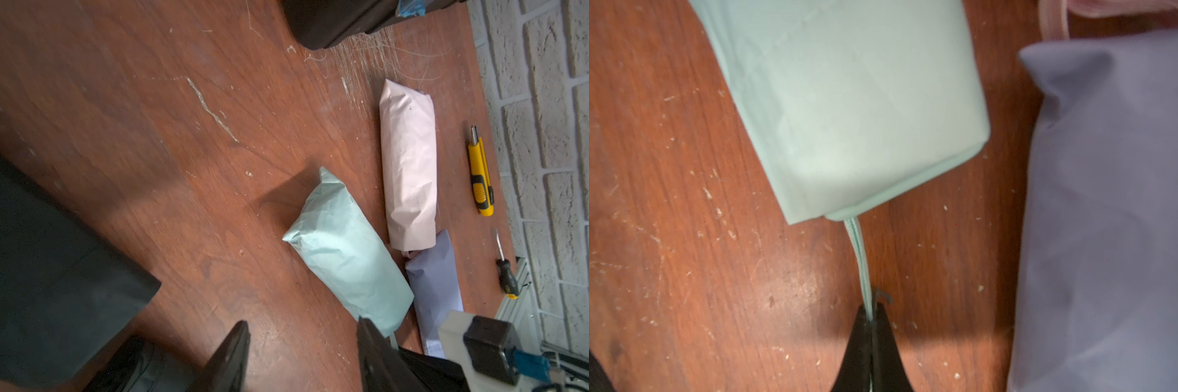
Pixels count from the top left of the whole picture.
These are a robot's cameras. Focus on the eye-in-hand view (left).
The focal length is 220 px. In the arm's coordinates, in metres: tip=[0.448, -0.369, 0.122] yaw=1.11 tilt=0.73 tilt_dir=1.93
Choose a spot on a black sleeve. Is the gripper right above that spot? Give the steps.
Black sleeve: at (64, 271)
Going straight down, the gripper lands at: (243, 272)
Offset right in the picture ~ -0.095 m
Offset up in the picture ~ 0.020 m
Picture right, in the arm's axes = (cos(yaw), sin(yaw)) = (cos(1.11), sin(1.11)) = (0.445, 0.896)
Picture up, in the arm's axes = (-sin(yaw), cos(yaw)) = (-0.896, 0.445)
Move = offset right * picture right + offset up * picture up = -0.095 * (0.445, 0.896) + 0.020 * (-0.896, 0.445) = (-0.060, -0.076) m
Target = tip + move = (0.448, -0.369) + (-0.060, -0.076) = (0.388, -0.445) m
Length of the move = sqrt((-0.060)**2 + (-0.076)**2) = 0.097 m
Lined up (within 0.02 m)? 0.097 >= 0.02, so no
